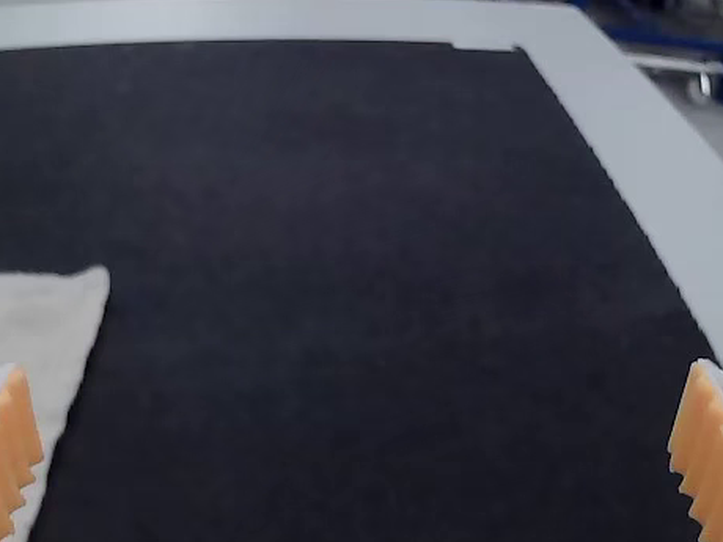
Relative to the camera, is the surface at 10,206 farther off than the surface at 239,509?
yes
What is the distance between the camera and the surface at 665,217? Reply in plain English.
Roughly 57.6 centimetres from the viewpoint.
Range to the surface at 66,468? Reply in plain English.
I'd say 35.0 centimetres.
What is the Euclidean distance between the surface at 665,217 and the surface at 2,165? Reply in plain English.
Looks like 48.5 centimetres.
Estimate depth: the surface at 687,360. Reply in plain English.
It's roughly 43.1 centimetres from the lens.
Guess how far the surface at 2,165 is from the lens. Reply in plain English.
About 59.8 centimetres.
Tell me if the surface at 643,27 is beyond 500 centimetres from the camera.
no
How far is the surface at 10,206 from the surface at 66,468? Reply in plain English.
Best guess: 25.9 centimetres.
